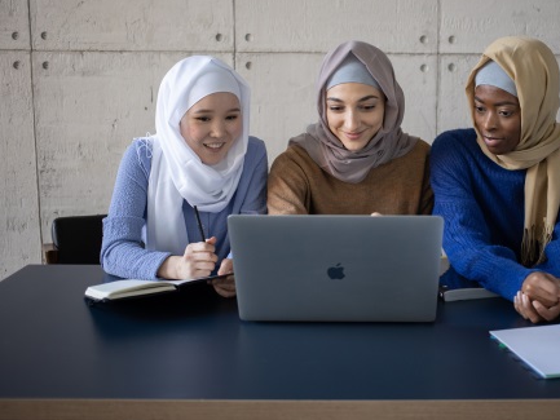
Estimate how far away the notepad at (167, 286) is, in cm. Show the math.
Edge pixels: (84, 294), (231, 275)
Physical span: about 34.6 cm
Apparent span = sqrt((231 - 84)^2 + (294 - 275)^2) = 148 px
Focal length: about 590 px
Distance from the camera = focal length * physical span / apparent span = 590 * 34.6 / 148 = 137.9 cm
